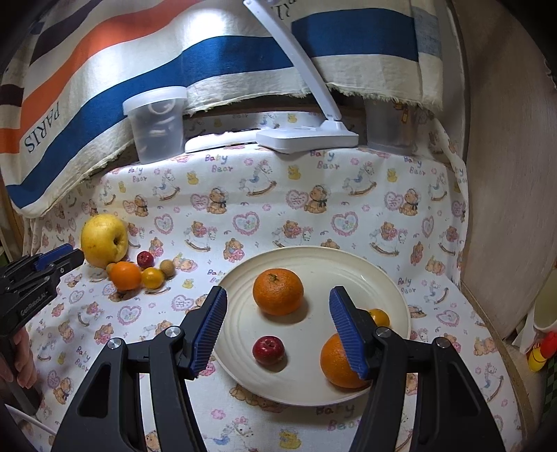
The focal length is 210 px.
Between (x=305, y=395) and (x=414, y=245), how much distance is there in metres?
0.233

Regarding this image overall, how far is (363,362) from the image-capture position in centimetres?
6.3

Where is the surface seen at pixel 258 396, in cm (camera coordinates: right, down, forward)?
(-1.6, 12.9, 13.3)

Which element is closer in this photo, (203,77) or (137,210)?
(203,77)

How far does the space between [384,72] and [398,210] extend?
0.584 feet

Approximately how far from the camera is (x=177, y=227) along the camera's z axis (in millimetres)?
294

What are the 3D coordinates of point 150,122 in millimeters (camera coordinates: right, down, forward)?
(-180, -157, 229)

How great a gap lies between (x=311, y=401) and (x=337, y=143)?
0.277m

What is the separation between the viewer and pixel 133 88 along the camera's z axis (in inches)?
8.95

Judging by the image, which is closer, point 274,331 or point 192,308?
point 274,331

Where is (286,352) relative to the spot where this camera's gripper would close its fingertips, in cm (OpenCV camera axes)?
(0.6, 6.7, 3.8)

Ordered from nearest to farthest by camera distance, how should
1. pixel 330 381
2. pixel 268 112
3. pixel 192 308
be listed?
pixel 330 381
pixel 192 308
pixel 268 112

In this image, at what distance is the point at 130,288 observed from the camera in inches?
8.86

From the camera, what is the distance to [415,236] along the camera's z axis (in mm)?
249

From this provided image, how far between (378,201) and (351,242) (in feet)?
0.222

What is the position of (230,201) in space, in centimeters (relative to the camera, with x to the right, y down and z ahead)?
(-6.3, -4.4, 27.5)

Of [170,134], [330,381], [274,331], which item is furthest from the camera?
[170,134]

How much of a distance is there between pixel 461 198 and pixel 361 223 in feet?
0.552

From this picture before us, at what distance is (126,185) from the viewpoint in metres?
0.262

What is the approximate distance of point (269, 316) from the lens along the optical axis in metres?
0.203

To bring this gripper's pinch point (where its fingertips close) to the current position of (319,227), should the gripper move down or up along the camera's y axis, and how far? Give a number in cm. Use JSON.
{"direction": "up", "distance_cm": 4.5}

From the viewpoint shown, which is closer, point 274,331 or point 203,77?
point 274,331

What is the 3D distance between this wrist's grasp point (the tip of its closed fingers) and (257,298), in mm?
75

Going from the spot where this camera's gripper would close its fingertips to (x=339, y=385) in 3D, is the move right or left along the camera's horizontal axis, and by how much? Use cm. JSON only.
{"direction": "right", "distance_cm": 4.3}

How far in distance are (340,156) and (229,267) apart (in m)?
0.205

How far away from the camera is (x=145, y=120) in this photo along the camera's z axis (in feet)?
0.737

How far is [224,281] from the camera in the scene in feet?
0.728
